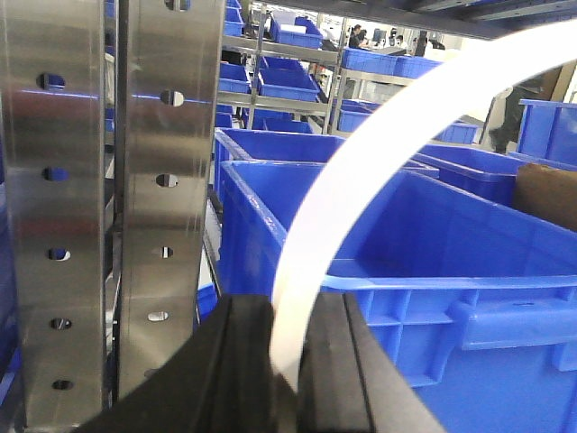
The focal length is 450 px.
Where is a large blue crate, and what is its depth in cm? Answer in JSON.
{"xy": [425, 293], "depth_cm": 30.3}
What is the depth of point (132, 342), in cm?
28.5
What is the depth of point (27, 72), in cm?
21.1
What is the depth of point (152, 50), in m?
0.227
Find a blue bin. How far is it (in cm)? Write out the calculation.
Location: (547, 135)
Endpoints: (546, 158), (551, 102)
Span in pixels = sqrt((551 - 546)**2 + (158 - 102)**2) = 56 px
Real span ~ 15.4 cm
Distance from the camera = focal length * real span / span in pixels = 450 * 15.4 / 56 = 123.8 cm
